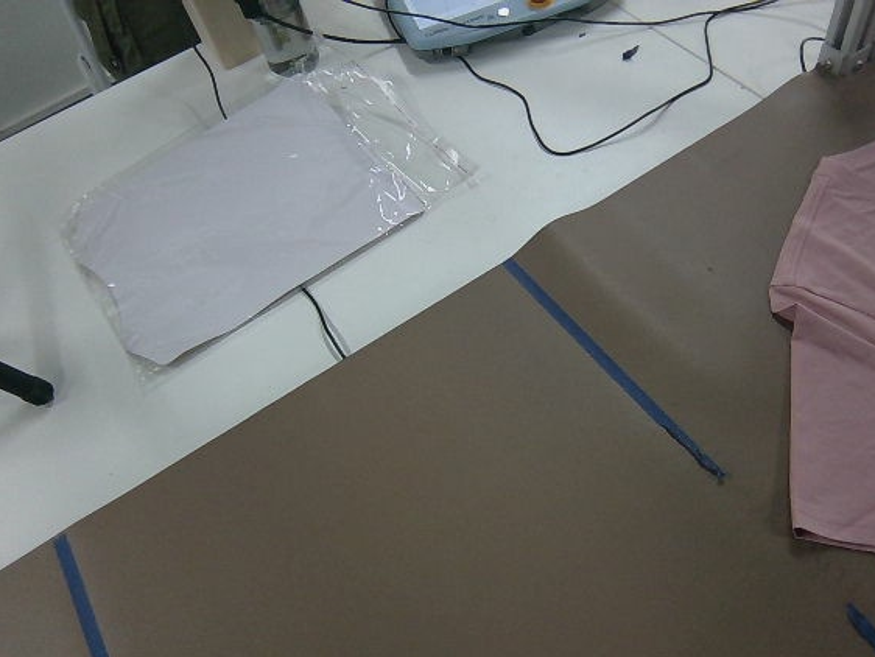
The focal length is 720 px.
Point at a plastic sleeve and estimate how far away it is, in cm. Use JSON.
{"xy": [253, 218], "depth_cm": 81.0}
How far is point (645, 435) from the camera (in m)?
0.513
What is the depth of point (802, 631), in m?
0.433
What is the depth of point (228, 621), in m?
0.481
